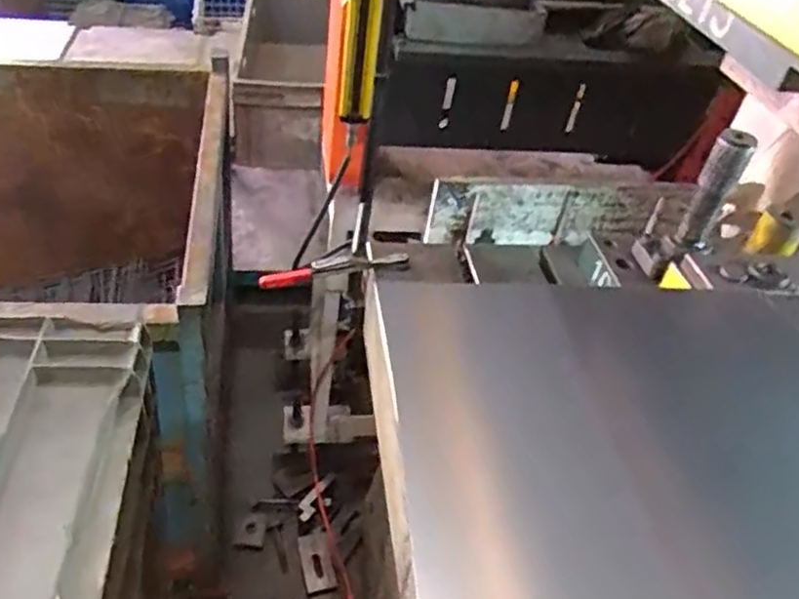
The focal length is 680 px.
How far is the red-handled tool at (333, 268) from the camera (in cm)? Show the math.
Edge pixels: (257, 281), (409, 255)
Physical size across the line of sight ≈ 25.8 cm
Size in pixels = √((409 - 257)² + (281 - 255)²) = 154 px
Depth = focal length × physical size / size in pixels = 680 × 25.8 / 154 = 113.9 cm
